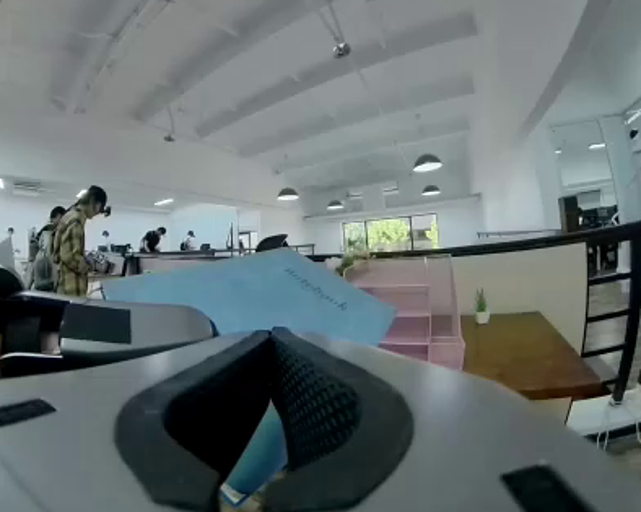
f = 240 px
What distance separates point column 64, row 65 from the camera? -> 1.42 metres
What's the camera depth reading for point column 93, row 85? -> 1.83 metres
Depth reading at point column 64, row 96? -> 1.90 metres
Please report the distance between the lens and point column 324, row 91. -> 3.54 metres
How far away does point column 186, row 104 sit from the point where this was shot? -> 3.31 metres
